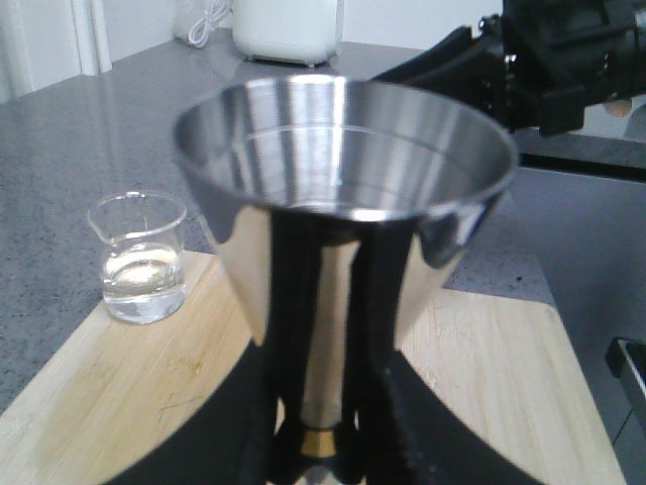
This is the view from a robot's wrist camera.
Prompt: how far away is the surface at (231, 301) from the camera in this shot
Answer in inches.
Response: 12.0 inches

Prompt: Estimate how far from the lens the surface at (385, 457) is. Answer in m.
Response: 0.068 metres

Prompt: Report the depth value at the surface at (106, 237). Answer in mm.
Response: 248 millimetres

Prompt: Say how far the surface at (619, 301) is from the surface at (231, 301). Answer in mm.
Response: 790 millimetres

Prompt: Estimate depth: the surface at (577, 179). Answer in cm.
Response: 77.2 centimetres

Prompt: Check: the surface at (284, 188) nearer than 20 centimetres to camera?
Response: yes

